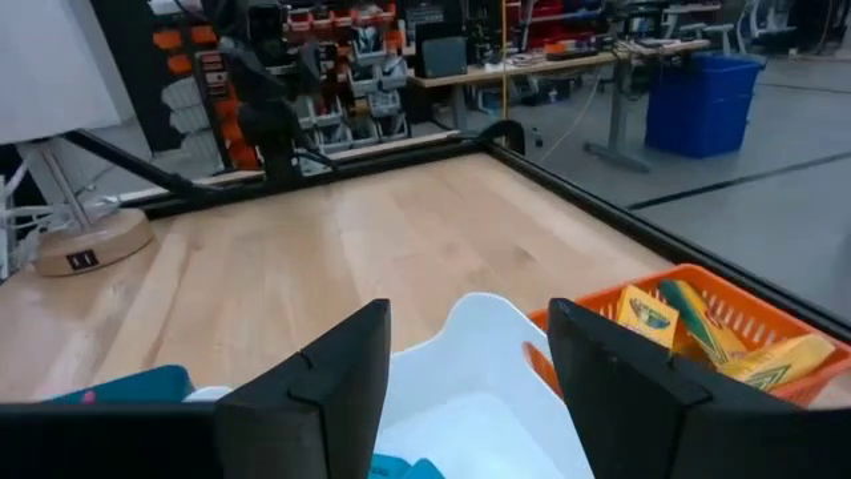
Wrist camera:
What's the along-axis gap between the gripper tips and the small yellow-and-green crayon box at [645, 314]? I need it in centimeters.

14.3 centimeters.

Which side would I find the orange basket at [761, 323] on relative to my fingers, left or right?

Right.

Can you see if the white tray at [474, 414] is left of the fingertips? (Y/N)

N.

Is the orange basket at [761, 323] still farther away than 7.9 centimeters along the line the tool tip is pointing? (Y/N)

Y.

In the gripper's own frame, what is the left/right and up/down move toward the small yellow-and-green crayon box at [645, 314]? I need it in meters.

0.128 meters to the right, 0.083 meters down.

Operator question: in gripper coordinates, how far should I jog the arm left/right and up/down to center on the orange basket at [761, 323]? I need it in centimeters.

20.4 centimeters to the right, 9.0 centimeters down.

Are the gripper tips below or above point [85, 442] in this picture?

Above.

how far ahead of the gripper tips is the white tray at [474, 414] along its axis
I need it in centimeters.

13.3 centimeters.

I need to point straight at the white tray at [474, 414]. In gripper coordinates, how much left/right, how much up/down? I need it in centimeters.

2.0 centimeters to the right, 15.3 centimeters down.

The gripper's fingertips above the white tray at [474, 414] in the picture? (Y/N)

Y.

